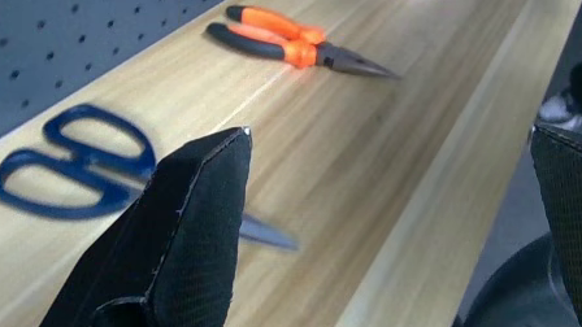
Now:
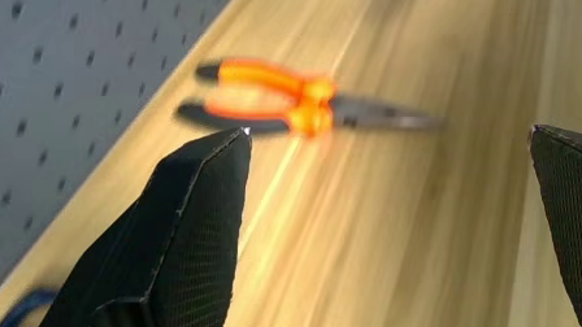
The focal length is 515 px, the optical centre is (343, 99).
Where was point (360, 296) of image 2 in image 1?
[304, 164]
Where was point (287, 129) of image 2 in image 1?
[283, 55]
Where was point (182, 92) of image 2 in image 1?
[213, 20]
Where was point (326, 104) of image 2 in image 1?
[314, 45]
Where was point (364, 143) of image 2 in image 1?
[336, 79]
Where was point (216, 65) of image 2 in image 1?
[241, 7]
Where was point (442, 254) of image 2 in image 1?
[372, 155]
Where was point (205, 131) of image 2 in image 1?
[222, 47]
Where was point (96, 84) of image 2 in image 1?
out of view
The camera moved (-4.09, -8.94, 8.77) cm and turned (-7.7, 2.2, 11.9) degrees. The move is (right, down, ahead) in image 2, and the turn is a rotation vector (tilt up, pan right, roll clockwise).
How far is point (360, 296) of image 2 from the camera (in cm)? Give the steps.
Same point in image 1: (304, 164)
Lens distortion: small
Without the rotation = (304, 164) rotated by (7.7, -2.2, -11.9) degrees = (292, 104)
Disparity in y = 104 - 296 = -192 px
Pixels from centre = 104 - 99 = 5 px
Depth = (focal length * move down - pixels from centre * move ahead) / disparity = (515 * (-8.94) - 5 * 8.77) / (-192) = (-4604.1 - 43.85) / (-192) = -4647.95 / (-192) = 24.2 cm
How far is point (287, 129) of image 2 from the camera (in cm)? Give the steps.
Same point in image 1: (283, 55)
Lens distortion: small
Without the rotation = (283, 55) rotated by (7.7, -2.2, -11.9) degrees = (246, 0)
Disparity in y = 0 - 129 = -129 px
Pixels from centre = 0 - 99 = -99 px
Depth = (focal length * move down - pixels from centre * move ahead) / disparity = (515 * (-8.94) - (-99) * 8.77) / (-129) = (-4604.1 - (-868.23)) / (-129) = -3735.87 / (-129) = 29.0 cm
